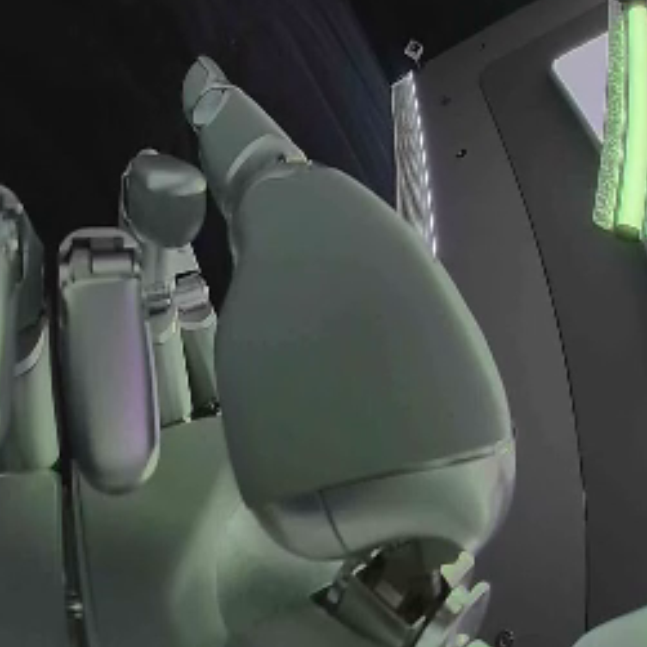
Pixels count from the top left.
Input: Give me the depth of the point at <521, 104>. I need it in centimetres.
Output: 189.9 cm.
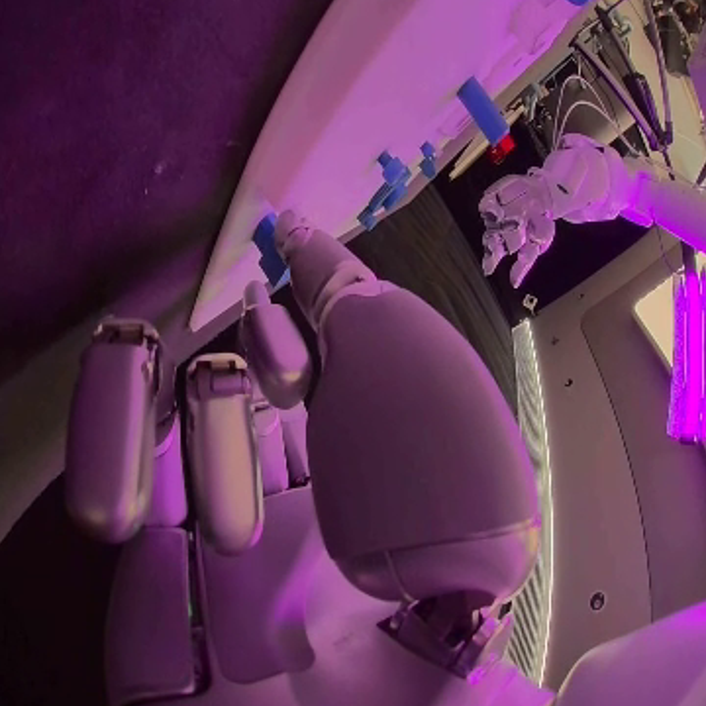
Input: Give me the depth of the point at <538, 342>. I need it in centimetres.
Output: 234.4 cm.
